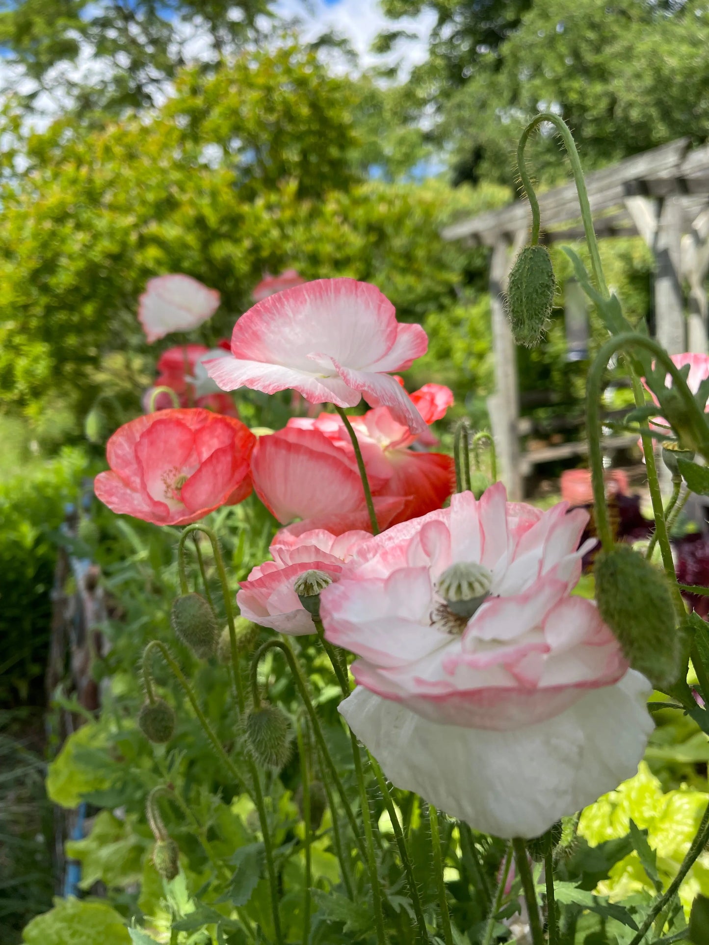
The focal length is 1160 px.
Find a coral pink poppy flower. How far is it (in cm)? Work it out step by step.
Position in the image: (488, 664)
Endpoints: (406, 523), (573, 812)
Size in pixels = sqrt((573 - 406)**2 + (812 - 523)**2) = 334 px
True size ~ 6.5 cm
Depth = focal length * true size / size in pixels = 1160 * 6.5 / 334 = 22.6 cm
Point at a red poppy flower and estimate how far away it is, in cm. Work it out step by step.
Position in the image: (177, 465)
Endpoints: (93, 484), (252, 448)
Size in pixels = sqrt((252 - 93)**2 + (484 - 448)**2) = 163 px
True size ~ 5.6 cm
Depth = focal length * true size / size in pixels = 1160 * 5.6 / 163 = 39.9 cm
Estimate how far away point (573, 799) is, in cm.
22.2
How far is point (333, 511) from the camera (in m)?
0.377
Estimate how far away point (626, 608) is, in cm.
21.6
